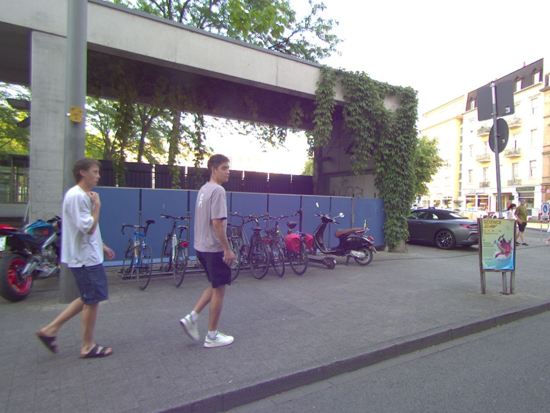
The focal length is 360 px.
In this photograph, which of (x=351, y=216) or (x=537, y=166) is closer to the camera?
(x=351, y=216)

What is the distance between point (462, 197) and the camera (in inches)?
2372

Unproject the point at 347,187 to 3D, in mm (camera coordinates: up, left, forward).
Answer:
(667, -2692, 13134)

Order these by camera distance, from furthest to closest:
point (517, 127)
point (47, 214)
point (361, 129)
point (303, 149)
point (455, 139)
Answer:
point (455, 139) → point (517, 127) → point (303, 149) → point (361, 129) → point (47, 214)

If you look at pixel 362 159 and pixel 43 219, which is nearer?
pixel 43 219

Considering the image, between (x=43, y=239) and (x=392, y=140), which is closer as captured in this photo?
(x=43, y=239)

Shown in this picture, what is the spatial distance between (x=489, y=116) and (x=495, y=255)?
2396mm

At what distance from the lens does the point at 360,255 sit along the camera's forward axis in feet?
27.8

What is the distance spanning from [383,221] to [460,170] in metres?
57.4

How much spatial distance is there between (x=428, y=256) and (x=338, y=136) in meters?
5.38

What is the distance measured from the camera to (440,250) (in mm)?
11441

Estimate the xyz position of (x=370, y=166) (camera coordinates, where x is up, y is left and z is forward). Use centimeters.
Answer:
(120, -298, 1100)

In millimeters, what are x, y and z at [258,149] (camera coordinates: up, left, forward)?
(3189, 918, 20937)

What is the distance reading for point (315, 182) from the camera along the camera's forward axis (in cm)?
1427

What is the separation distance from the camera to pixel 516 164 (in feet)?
160

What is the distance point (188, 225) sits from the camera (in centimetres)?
360

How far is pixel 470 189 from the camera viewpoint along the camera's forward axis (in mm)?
58101

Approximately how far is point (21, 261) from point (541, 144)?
5502 cm

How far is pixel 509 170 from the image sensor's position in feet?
164

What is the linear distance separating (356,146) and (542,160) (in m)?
46.5

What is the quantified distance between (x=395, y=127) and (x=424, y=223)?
13.3ft

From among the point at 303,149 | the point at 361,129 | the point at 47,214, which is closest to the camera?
the point at 47,214

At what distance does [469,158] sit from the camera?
58.5 metres
